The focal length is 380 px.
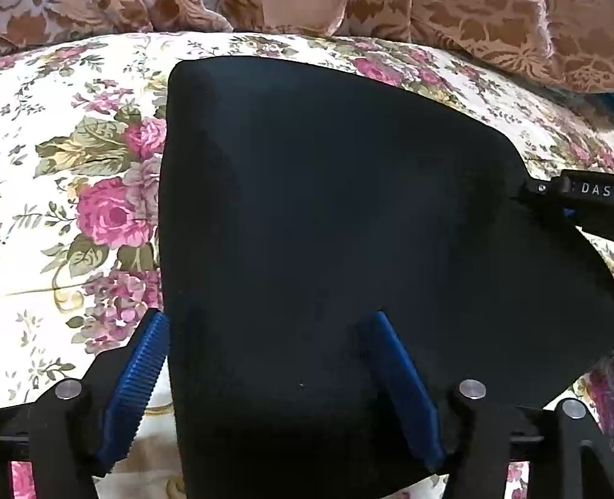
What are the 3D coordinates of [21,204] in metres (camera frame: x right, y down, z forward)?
(-0.189, -0.027, 0.197)

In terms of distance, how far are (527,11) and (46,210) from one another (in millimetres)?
665

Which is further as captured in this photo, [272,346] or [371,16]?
[371,16]

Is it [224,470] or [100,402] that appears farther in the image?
[224,470]

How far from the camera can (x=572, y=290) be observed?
0.18 m

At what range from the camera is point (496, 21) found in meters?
0.47

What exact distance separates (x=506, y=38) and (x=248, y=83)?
553mm

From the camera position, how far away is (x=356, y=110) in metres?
0.19

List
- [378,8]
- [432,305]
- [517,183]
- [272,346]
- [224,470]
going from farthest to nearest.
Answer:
[378,8]
[517,183]
[432,305]
[272,346]
[224,470]

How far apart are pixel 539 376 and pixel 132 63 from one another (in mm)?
438

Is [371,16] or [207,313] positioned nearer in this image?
[207,313]

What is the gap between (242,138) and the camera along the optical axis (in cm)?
15.6

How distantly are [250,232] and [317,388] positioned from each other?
61 mm

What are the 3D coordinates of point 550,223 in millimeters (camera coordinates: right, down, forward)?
(166, -14, 217)

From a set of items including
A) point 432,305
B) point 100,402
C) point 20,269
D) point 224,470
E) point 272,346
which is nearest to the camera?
point 100,402

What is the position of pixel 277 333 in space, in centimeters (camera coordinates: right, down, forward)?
(-0.9, 2.7, 11.9)

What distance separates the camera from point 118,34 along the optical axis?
38.5 cm

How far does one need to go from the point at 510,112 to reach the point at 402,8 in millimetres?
233

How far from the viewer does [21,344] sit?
0.15 meters

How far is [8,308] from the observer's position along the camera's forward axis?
0.16 meters

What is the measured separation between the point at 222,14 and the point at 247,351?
513 mm

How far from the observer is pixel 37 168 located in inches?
8.58

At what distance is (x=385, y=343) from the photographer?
10.3 centimetres
